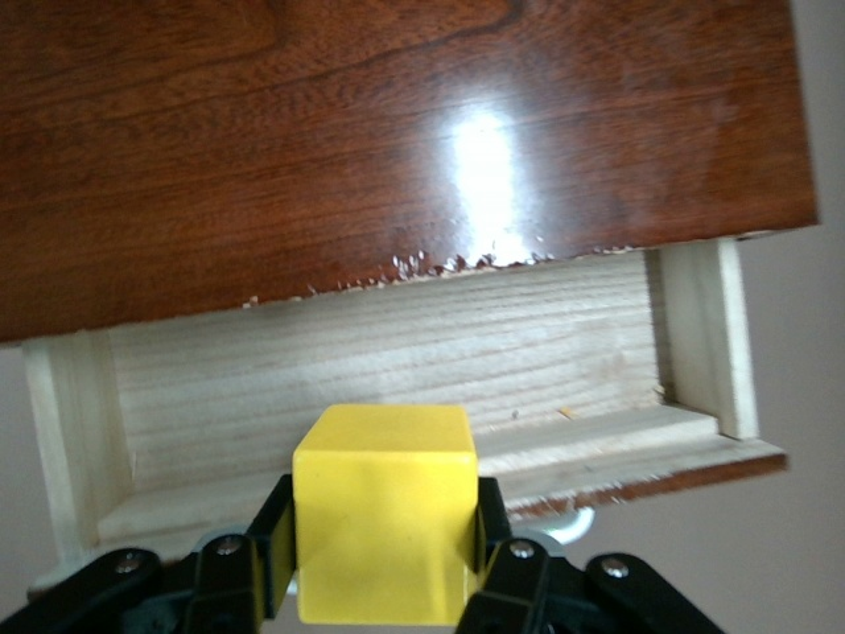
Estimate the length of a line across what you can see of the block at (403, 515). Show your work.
Physical span ≈ 4.9 cm
Edges: (295, 515), (475, 515)
Apparent span = 475 - 295 = 180 px
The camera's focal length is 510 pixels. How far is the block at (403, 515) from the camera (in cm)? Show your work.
Distance = focal length × physical span / apparent span = 510 × 4.9 / 180 = 13.9 cm
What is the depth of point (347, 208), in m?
0.188
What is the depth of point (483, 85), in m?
0.194
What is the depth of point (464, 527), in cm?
13.8
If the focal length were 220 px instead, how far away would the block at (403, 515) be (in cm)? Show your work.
Distance = focal length × physical span / apparent span = 220 × 4.9 / 180 = 6.0 cm
